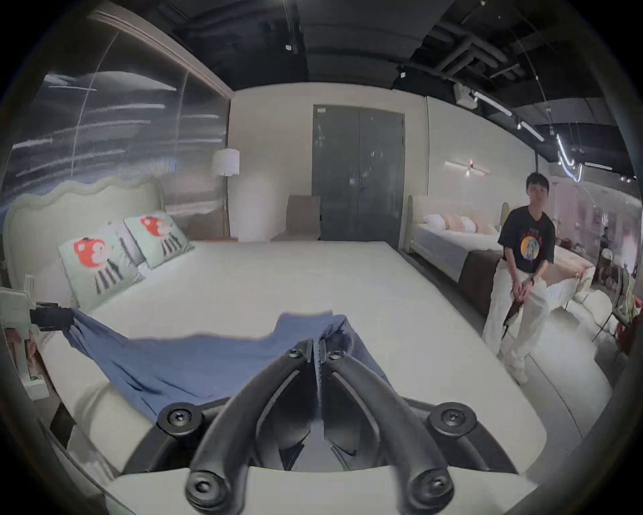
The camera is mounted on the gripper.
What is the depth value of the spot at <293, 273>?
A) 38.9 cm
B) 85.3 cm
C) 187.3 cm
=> B)
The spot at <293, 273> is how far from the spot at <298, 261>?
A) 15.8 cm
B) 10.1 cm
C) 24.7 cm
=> A)
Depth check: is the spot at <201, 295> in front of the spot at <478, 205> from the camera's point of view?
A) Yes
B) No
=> A)
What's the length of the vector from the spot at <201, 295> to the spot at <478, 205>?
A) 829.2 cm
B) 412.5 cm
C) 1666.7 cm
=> B)
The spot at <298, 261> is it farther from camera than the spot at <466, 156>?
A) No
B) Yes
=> A)
